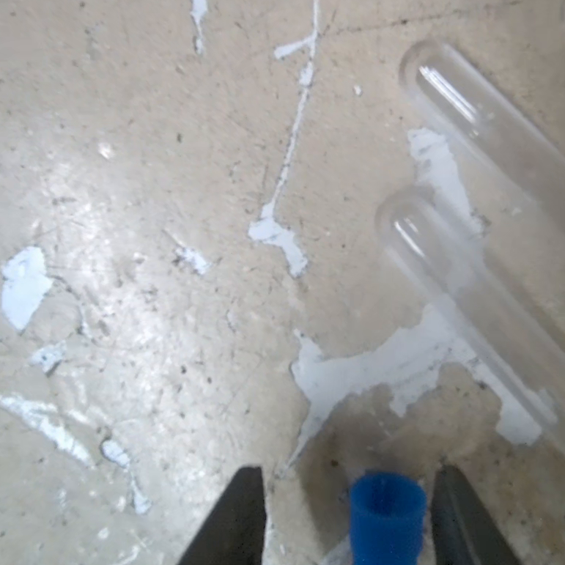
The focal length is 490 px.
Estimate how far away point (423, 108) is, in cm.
11.4
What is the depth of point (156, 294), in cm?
11.4
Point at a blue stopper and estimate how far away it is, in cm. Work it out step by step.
Position in the image: (384, 497)
Opposite edges: (349, 538), (422, 538)
Span in the image = 422 - 349 = 73 px
Actual span ≈ 1.5 cm
Distance from the camera = focal length × actual span / span in the image = 490 × 1.5 / 73 = 10.1 cm
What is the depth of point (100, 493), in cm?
11.4
